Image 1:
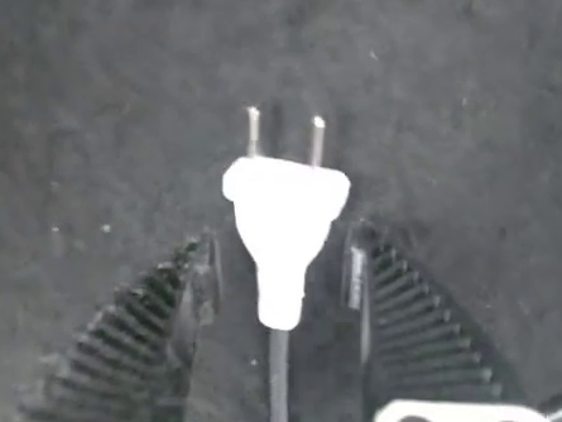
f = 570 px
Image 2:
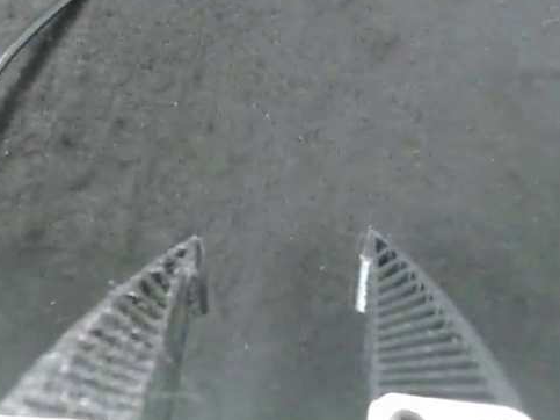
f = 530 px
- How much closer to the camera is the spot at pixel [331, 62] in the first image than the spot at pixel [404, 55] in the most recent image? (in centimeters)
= 7.8
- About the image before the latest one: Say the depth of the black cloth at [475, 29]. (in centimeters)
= 11.5
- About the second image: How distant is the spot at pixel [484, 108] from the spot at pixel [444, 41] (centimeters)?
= 2.9
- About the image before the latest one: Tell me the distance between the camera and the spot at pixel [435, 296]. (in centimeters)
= 10.7
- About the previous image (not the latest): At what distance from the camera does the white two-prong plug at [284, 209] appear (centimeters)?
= 11.2
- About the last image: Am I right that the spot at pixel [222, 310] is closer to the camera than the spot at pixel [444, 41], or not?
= Yes.
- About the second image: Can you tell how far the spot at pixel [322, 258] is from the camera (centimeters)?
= 17.1
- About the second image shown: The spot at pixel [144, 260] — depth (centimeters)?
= 16.7
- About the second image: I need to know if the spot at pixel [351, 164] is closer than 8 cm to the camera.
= No.
